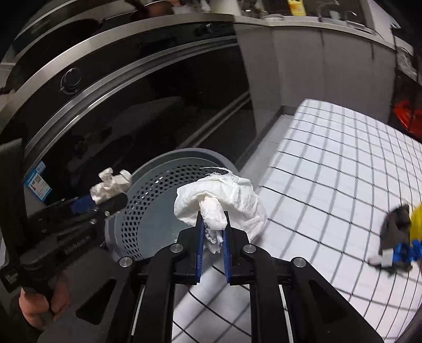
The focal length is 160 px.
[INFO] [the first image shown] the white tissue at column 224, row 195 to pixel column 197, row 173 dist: 241 mm
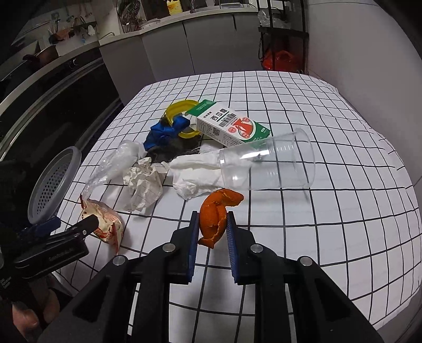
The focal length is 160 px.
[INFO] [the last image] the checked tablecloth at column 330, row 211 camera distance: 154 mm
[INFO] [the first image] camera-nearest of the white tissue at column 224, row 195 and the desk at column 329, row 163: the white tissue
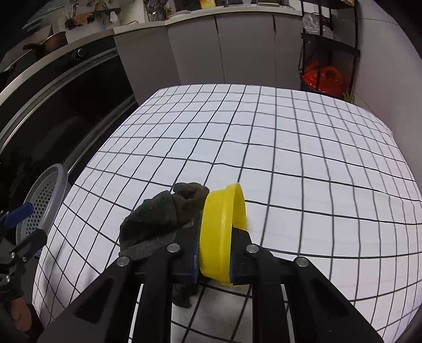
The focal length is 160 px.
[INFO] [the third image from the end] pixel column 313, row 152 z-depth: 267 mm
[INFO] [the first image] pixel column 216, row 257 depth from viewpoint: 186 mm
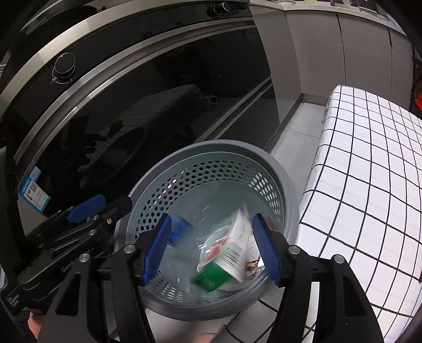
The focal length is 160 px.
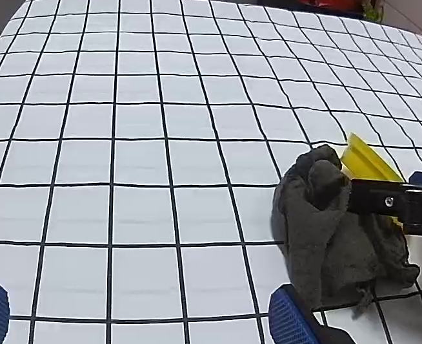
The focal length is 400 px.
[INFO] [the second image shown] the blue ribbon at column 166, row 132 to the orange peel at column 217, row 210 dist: 148 mm
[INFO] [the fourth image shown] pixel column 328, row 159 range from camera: 190 mm
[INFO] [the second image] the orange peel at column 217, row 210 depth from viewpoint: 112 mm
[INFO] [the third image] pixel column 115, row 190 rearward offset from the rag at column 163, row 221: 77 mm
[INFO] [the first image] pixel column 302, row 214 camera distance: 198 mm
